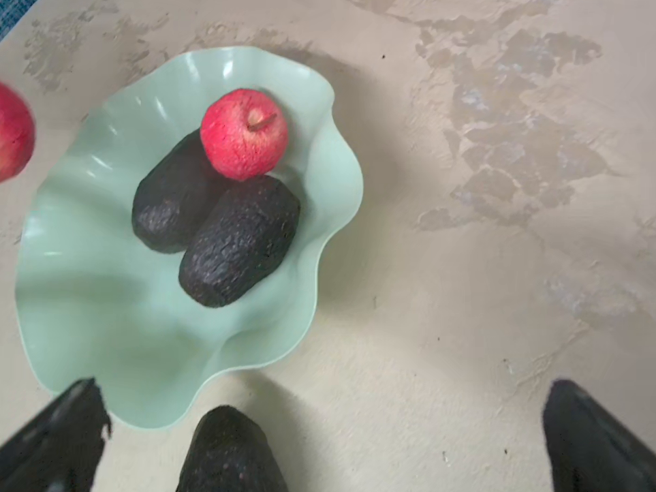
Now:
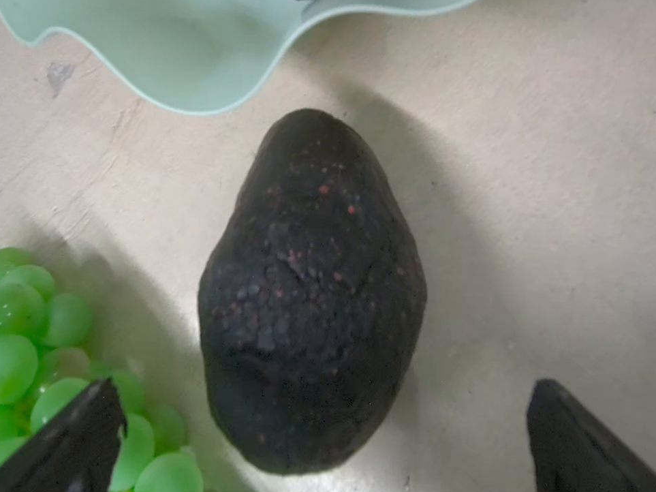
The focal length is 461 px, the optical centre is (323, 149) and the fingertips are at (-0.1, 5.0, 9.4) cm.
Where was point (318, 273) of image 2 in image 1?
out of view
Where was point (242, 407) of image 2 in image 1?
out of view
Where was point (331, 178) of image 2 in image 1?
[230, 457]
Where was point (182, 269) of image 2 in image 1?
out of view
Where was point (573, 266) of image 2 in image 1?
[384, 483]
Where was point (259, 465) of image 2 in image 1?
out of view
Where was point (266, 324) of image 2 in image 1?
out of view
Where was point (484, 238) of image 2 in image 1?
[334, 472]
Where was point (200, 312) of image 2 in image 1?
out of view
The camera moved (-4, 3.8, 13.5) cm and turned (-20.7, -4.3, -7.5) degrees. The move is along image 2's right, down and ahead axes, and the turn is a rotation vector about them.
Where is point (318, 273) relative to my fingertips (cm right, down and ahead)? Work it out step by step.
In image 1: out of view, so can't triangulate
Depth ≈ 10.7 cm
Right of the camera ≈ -0.1 cm
Down from the camera ≈ 2.7 cm
Offset = (right, down, depth) − fingertips = (-0.1, 2.7, 10.7) − (-0.1, 5.0, 9.4) = (0.0, -2.3, 1.3) cm
Between the fingers? no
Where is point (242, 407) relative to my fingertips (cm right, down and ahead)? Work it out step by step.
In image 1: out of view, so can't triangulate
Depth ≈ 10.8 cm
Right of the camera ≈ -1.9 cm
Down from the camera ≈ 5.6 cm
Offset = (right, down, depth) − fingertips = (-1.9, 5.6, 10.8) − (-0.1, 5.0, 9.4) = (-1.8, 0.6, 1.4) cm
Between the fingers? maybe
